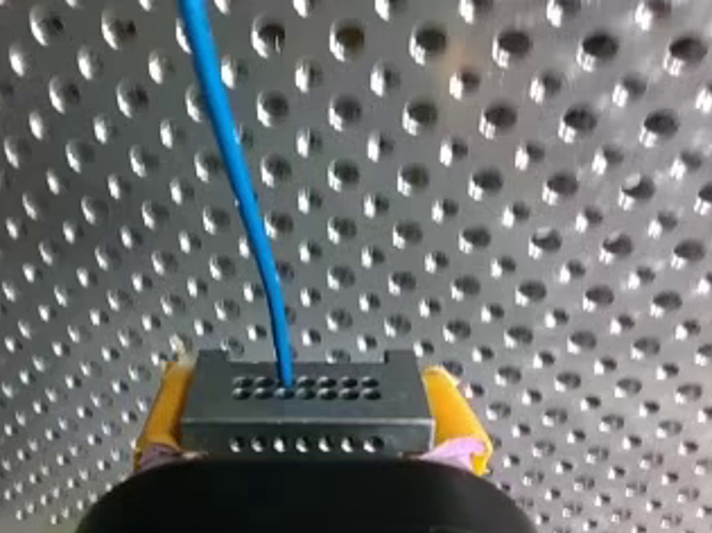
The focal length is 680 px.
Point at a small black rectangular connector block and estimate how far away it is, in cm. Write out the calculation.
Location: (351, 412)
Endpoints: (186, 404), (428, 404)
Apparent size = 428 - 186 = 242 px
Physical size ≈ 3.9 cm
Depth = focal length × physical size / apparent size = 680 × 3.9 / 242 = 11.0 cm
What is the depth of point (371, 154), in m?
0.193
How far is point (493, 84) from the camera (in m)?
0.174
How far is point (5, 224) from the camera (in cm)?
23.2
